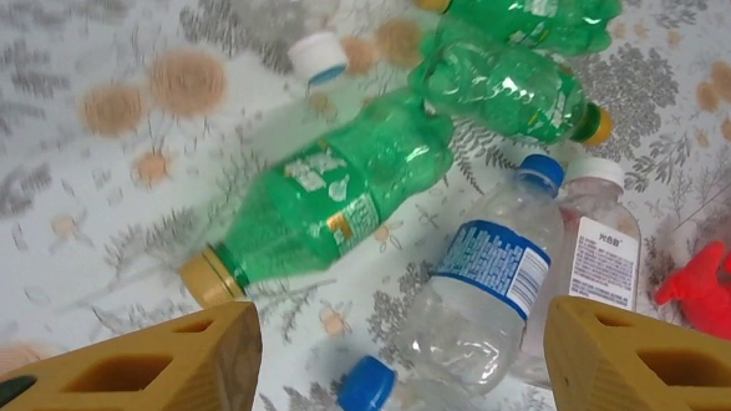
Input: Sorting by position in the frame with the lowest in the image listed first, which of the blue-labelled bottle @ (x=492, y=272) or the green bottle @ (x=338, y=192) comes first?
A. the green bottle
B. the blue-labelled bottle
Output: B
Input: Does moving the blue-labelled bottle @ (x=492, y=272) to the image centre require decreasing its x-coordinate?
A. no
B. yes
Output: B
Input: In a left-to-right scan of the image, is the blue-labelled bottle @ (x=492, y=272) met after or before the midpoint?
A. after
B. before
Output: A
